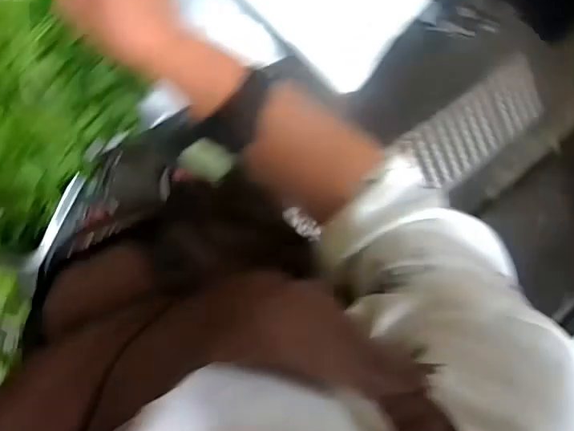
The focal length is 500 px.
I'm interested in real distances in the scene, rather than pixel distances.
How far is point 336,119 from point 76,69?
0.238m

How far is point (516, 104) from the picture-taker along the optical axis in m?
1.717

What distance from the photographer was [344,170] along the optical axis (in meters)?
0.354

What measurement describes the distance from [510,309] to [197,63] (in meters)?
0.272

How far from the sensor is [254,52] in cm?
50.5

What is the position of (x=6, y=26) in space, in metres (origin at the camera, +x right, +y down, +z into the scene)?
(-0.257, -0.166, 0.376)

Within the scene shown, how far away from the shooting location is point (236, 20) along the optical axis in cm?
49.3

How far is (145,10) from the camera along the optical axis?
0.336m

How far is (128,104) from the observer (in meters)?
0.436

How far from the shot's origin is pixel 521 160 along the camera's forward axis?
173.6cm

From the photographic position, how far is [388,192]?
1.118 ft

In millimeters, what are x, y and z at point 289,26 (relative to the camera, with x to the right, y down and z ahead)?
(6, -198, 496)

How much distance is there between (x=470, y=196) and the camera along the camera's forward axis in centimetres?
165.7

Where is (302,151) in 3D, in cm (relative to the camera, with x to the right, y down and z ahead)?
(1.1, -4.4, 34.6)
